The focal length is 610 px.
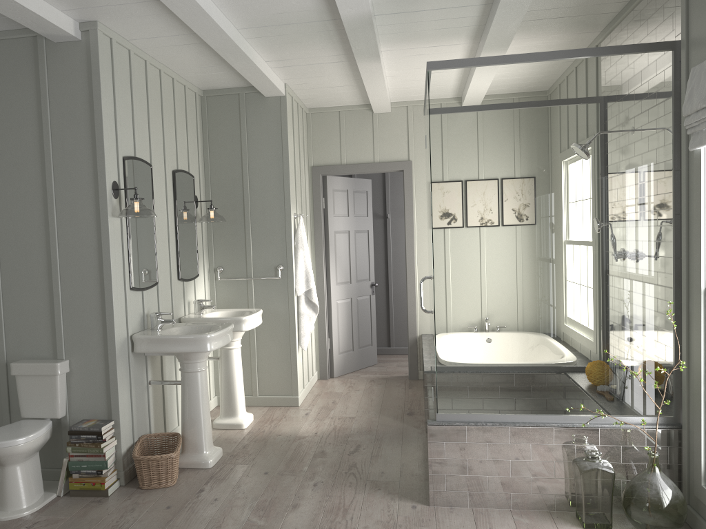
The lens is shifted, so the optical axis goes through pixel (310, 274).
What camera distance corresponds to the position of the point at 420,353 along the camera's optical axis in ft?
20.2

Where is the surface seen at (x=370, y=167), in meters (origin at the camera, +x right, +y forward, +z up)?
(0.60, 6.09, 1.06)

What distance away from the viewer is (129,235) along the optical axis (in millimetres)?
3849

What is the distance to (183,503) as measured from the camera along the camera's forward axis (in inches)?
135

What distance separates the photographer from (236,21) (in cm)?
365

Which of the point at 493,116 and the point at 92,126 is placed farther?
the point at 92,126

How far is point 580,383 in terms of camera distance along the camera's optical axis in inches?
124

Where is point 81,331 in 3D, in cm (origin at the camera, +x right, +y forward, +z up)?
(-139, 371, -35)

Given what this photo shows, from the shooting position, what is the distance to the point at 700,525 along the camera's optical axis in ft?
9.33

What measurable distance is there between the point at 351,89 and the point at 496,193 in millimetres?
2660

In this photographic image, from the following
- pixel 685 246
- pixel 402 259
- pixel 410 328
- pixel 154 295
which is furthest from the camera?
pixel 402 259

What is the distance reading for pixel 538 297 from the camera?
10.4 ft

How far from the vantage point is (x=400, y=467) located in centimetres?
385

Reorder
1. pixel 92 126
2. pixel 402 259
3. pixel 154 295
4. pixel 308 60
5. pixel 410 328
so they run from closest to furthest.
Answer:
pixel 92 126 < pixel 154 295 < pixel 308 60 < pixel 410 328 < pixel 402 259

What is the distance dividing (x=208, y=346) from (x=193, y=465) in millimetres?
829

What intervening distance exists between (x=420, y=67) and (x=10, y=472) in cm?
399

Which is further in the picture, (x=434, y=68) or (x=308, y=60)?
(x=308, y=60)

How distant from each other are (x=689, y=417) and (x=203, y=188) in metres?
3.89

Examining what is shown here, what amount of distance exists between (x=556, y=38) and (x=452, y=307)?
88.9 inches

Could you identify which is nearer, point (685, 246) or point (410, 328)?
point (685, 246)

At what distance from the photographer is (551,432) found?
3149mm

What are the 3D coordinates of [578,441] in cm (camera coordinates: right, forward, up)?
(138, 313, -86)

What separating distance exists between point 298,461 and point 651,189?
8.62 ft
